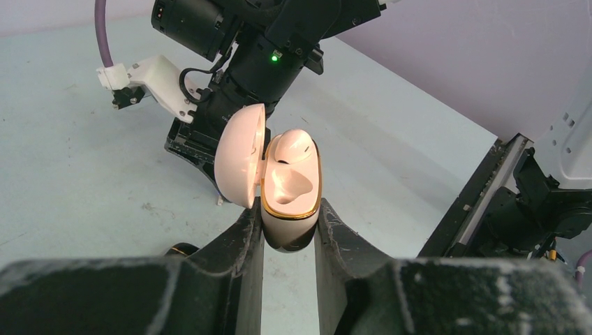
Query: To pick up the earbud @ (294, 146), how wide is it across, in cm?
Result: roughly 1.6 centimetres
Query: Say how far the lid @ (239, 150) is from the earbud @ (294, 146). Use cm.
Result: That's roughly 2.7 centimetres.
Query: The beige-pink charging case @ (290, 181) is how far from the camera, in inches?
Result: Looks like 4.6 inches.
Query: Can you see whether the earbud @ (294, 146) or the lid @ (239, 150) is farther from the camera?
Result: The earbud is deeper.
